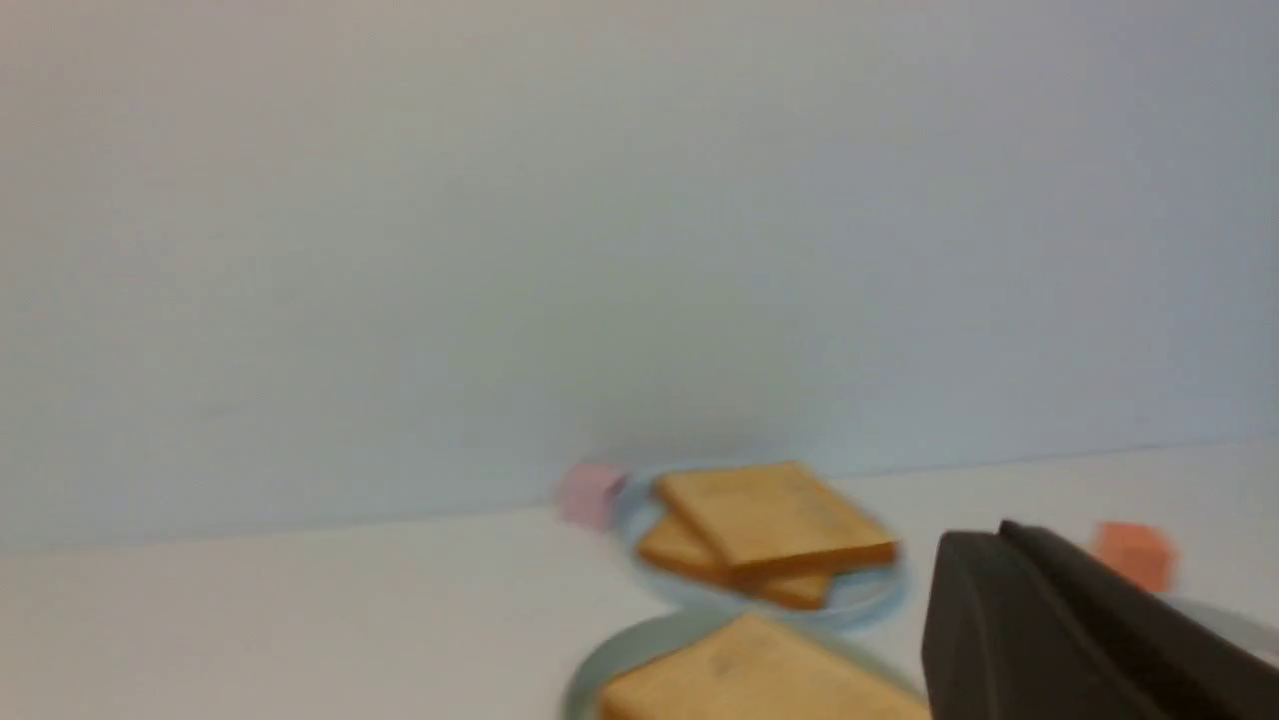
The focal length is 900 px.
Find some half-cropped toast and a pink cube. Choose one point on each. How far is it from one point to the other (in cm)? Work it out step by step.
Half-cropped toast: at (752, 673), depth ~ 39.6 cm
Pink cube: at (593, 481), depth ~ 58.1 cm
Offset across the image ~ 10.1 cm
Depth offset = 58.1 - 39.6 = 18.5 cm
Straight-line distance = sqrt(offset across the image**2 + depth offset**2) = sqrt(10.1**2 + 18.5**2) = 21.1 cm
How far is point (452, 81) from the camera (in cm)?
50.3
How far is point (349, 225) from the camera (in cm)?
51.9
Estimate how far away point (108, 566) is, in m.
0.459
